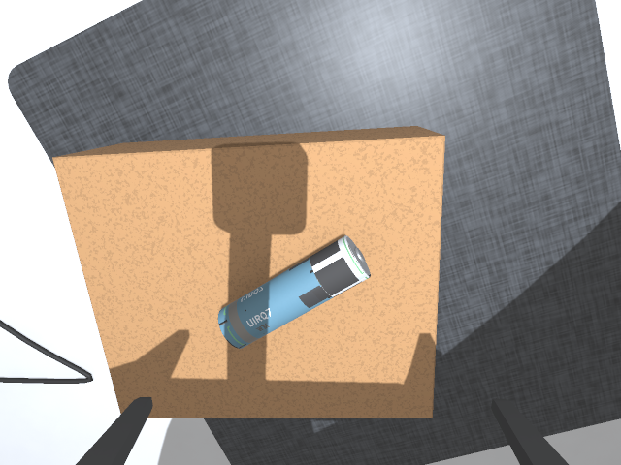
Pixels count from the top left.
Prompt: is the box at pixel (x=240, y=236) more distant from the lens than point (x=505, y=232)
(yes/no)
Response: no

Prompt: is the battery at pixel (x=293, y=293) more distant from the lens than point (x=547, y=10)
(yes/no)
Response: no

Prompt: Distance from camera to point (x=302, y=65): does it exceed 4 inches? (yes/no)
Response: yes

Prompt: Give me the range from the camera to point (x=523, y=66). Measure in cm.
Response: 21.0 centimetres

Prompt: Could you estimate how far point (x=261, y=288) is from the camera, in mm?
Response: 178 millimetres

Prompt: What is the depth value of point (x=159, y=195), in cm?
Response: 18.0 centimetres

